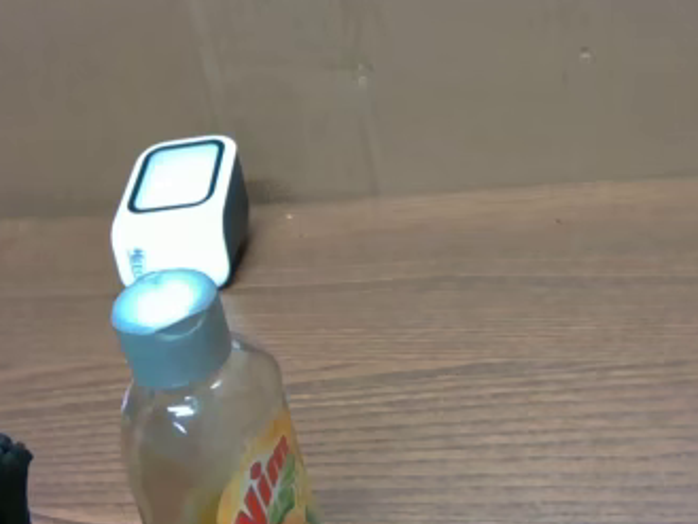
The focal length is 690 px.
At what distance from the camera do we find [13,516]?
0.317 ft

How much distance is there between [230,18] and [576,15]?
29.8cm

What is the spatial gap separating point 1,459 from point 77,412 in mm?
377

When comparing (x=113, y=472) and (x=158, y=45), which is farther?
(x=158, y=45)

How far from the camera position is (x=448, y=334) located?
0.441m

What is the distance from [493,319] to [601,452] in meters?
0.130

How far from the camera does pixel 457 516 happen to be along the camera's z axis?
31.8 centimetres

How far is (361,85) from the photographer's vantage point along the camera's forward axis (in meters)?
0.609

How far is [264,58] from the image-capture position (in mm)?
619

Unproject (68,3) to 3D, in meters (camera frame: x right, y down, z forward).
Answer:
(-0.260, -0.242, 0.641)

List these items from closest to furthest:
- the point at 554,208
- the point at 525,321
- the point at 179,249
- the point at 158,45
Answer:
the point at 525,321, the point at 179,249, the point at 554,208, the point at 158,45

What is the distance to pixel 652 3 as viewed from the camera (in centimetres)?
51.4

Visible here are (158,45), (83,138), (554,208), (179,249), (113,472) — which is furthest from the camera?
(83,138)

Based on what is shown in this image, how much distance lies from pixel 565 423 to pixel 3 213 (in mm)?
689

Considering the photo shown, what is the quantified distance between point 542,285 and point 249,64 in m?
0.336

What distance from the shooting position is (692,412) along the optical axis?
343 millimetres

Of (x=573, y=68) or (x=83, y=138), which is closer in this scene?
(x=573, y=68)

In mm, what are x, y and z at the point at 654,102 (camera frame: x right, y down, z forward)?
(255, -133, 553)

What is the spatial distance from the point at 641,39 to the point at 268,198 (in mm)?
373

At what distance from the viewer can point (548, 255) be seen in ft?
1.652

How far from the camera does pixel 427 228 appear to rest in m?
0.578

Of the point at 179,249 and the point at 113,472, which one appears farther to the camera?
the point at 179,249

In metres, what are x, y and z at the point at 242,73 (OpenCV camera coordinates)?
(-0.097, -0.175, 0.632)
